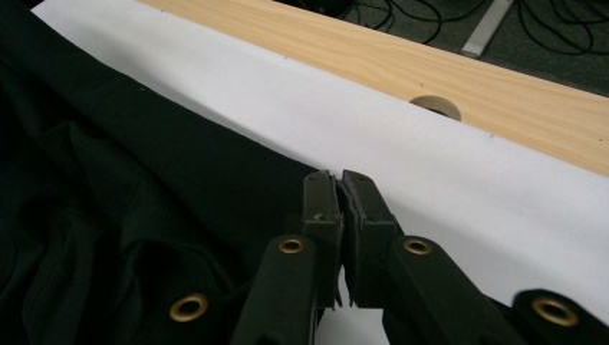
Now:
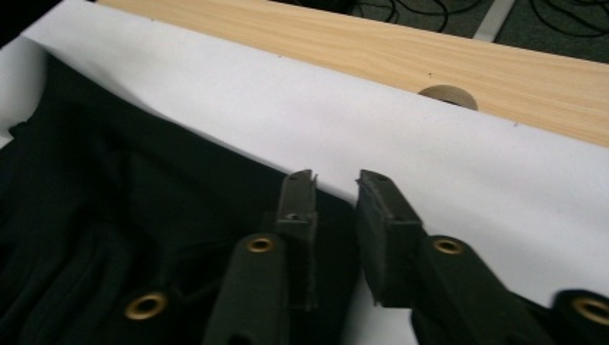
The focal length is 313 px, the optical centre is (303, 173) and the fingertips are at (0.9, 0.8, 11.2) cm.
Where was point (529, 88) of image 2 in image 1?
[506, 104]
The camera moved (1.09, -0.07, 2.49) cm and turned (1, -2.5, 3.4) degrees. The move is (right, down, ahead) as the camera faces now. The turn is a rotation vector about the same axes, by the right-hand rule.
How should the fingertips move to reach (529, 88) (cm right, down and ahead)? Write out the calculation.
Match in image 1: (506, 104)
Lens distortion: small
Without the rotation = (506, 104) rotated by (-1, 2.5, -3.4) degrees = (521, 95)
Parallax in x = 521 − 529 = -8 px, too small to triangulate
Depth by eye ≈ 23.8 cm
Right of the camera ≈ 17.4 cm
Down from the camera ≈ -6.6 cm
Offset = (right, down, depth) − fingertips = (17.4, -6.6, 23.8) − (0.9, 0.8, 11.2) = (16.5, -7.4, 12.6) cm
Is that point where the fingertips would close? no
